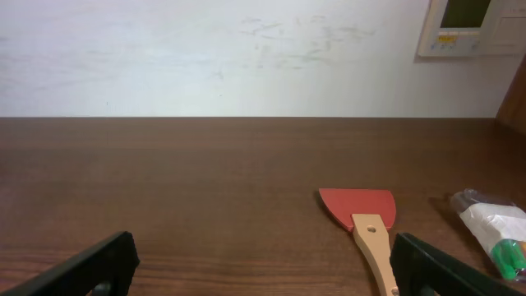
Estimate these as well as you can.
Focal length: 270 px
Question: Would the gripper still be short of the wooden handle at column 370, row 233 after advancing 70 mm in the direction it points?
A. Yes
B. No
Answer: A. Yes

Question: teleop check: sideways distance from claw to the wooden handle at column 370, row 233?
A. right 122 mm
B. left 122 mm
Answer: A. right 122 mm

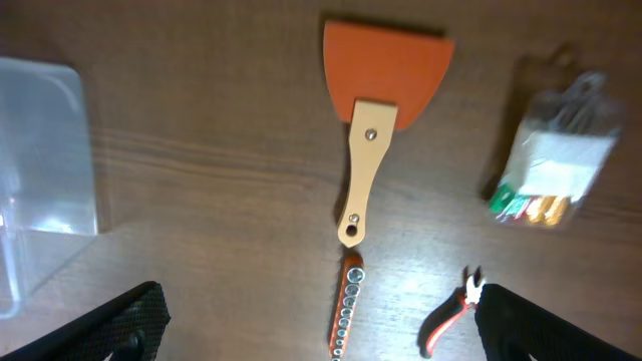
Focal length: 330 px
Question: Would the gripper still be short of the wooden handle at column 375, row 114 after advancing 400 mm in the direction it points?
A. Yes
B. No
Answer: B. No

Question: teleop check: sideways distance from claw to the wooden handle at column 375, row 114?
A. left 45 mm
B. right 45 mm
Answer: B. right 45 mm

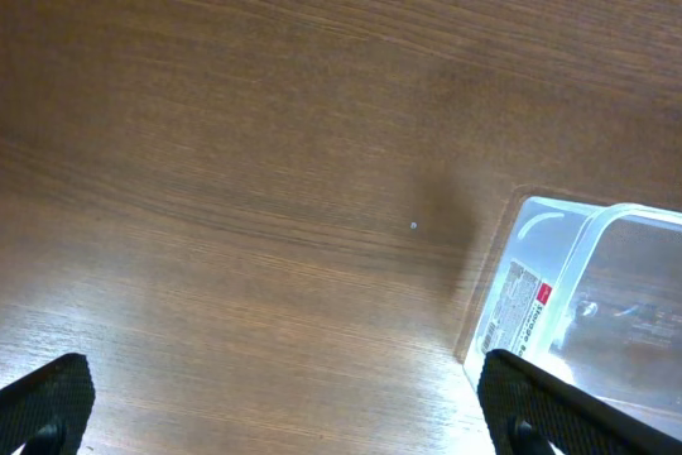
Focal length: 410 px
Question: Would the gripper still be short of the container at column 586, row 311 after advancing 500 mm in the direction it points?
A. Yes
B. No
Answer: B. No

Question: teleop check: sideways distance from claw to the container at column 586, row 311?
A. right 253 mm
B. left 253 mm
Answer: A. right 253 mm

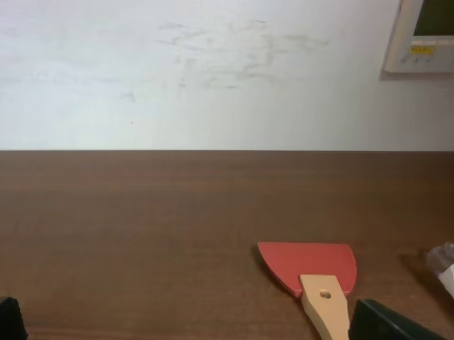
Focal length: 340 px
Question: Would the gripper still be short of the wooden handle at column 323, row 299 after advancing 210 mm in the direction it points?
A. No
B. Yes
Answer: A. No

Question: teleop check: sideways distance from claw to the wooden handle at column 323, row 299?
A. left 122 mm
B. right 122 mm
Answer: B. right 122 mm

